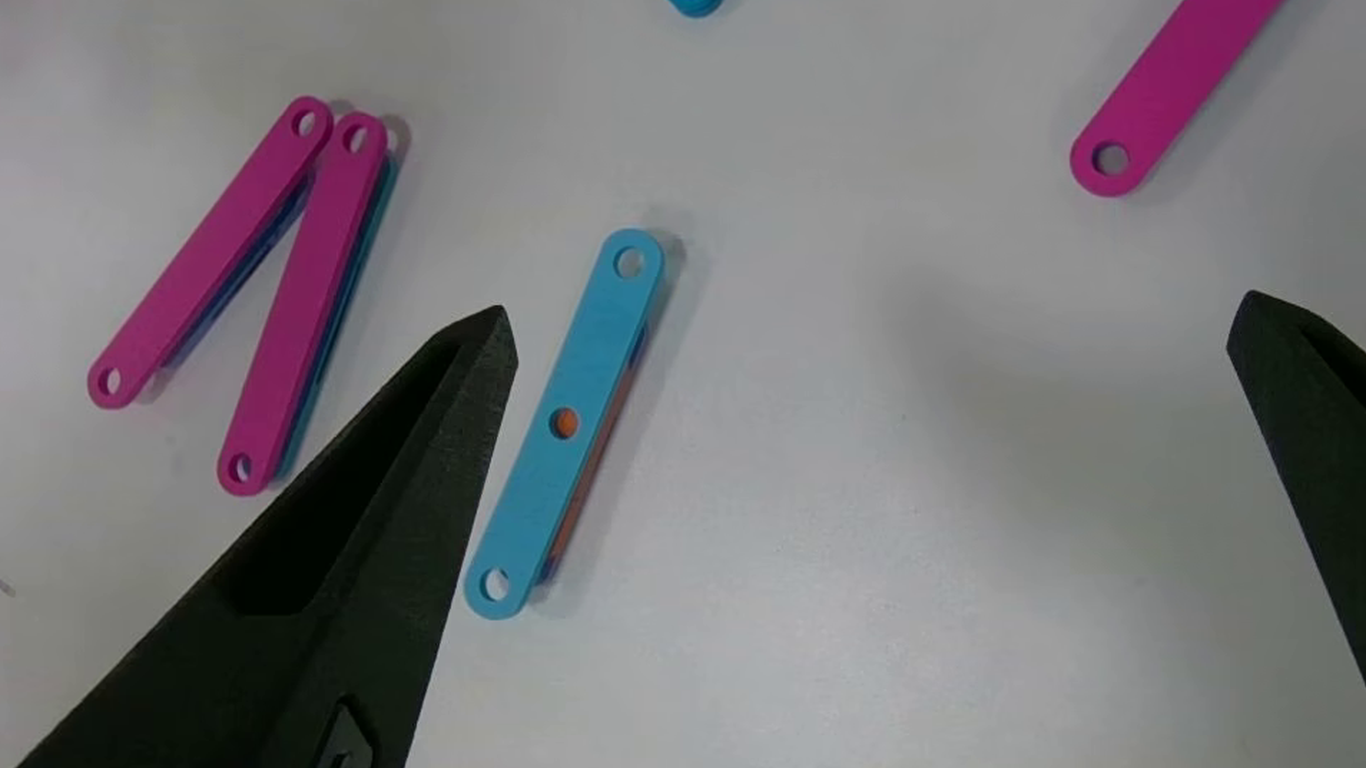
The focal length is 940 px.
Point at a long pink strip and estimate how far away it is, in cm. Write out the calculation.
Location: (345, 182)
Endpoints: (239, 493), (369, 116)
Apparent size = sqrt((369 - 239)**2 + (493 - 116)**2) = 399 px
Physical size ~ 12.8 cm
Distance from the camera = focal length * physical size / apparent size = 940 * 12.8 / 399 = 30.2 cm
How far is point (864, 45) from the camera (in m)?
0.270
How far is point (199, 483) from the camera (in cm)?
31.3
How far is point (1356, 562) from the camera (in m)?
0.098
